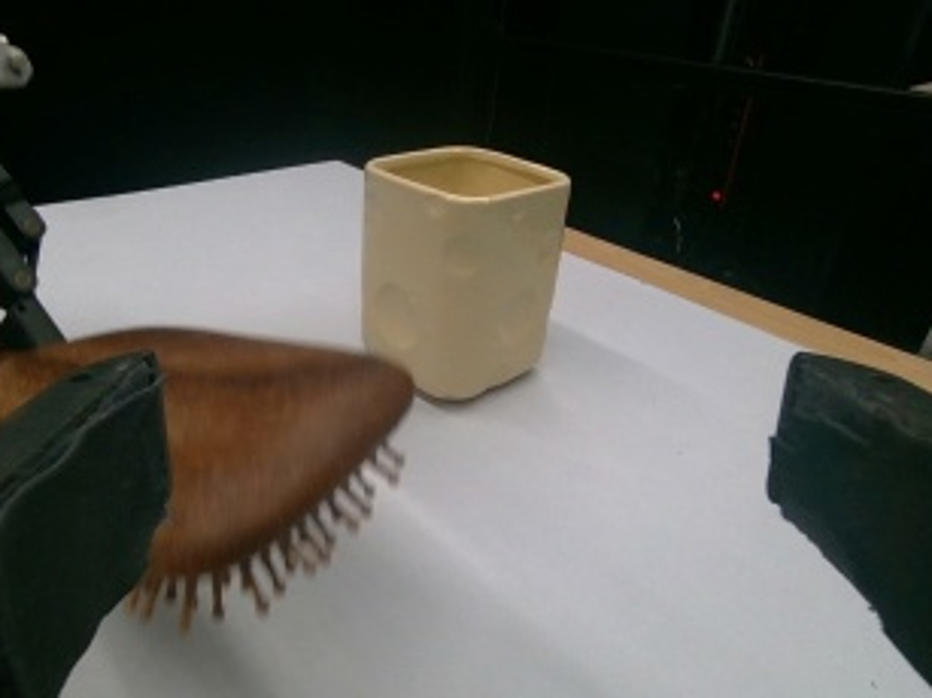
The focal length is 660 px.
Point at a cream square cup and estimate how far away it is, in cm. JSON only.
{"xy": [462, 204], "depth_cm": 28.0}
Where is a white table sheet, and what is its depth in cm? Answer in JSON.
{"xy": [575, 562], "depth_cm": 25.1}
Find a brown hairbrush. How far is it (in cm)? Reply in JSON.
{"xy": [286, 411], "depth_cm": 16.9}
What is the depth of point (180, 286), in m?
0.45
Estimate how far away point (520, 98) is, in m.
1.58
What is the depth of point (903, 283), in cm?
152.6
